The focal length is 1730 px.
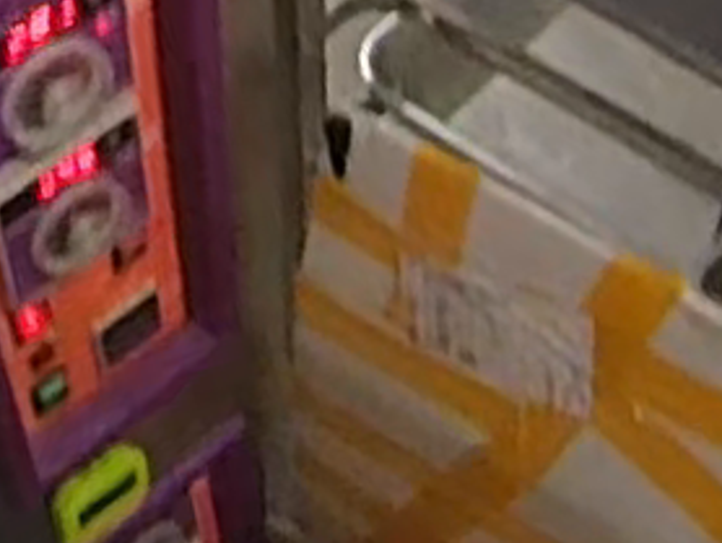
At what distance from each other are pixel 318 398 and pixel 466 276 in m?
0.22

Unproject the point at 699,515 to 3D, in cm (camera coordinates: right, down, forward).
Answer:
(20.5, 14.8, 103.8)

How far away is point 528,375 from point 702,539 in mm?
149

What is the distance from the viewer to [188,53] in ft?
3.02

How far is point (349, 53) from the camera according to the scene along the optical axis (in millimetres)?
1076

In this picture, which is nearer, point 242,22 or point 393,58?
point 242,22

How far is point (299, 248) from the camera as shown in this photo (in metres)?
1.13

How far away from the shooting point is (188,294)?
3.625ft

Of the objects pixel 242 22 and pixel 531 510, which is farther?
pixel 531 510

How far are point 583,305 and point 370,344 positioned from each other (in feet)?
0.61

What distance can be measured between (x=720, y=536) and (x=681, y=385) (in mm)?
119

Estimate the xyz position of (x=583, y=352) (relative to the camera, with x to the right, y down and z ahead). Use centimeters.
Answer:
(13.0, 4.7, 100.9)

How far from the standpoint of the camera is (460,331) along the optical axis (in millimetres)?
1059

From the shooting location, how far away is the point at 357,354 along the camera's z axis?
1141 millimetres

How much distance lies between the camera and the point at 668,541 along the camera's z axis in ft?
3.56

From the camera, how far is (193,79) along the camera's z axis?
93.3 cm

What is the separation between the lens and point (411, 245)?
103.7 centimetres

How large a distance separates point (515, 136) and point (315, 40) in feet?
0.51

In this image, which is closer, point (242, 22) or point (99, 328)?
point (242, 22)

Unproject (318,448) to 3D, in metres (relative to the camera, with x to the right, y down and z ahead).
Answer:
(-0.031, 0.128, 1.260)

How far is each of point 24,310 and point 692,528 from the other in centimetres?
42.0
